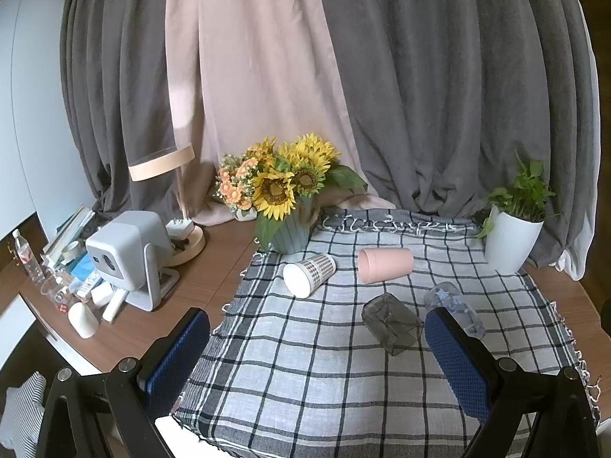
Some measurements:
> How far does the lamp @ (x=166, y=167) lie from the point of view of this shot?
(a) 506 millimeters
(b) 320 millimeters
(a) 506 millimeters
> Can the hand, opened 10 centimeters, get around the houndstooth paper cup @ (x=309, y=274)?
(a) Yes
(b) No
(a) Yes
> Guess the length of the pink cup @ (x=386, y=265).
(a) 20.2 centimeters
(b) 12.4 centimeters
(b) 12.4 centimeters
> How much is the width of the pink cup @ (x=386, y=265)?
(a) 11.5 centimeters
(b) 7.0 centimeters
(b) 7.0 centimeters
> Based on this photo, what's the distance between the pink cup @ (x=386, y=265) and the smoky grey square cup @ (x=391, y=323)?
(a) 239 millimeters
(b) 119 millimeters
(b) 119 millimeters
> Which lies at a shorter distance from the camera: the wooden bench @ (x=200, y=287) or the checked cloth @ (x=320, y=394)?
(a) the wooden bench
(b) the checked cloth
(b) the checked cloth
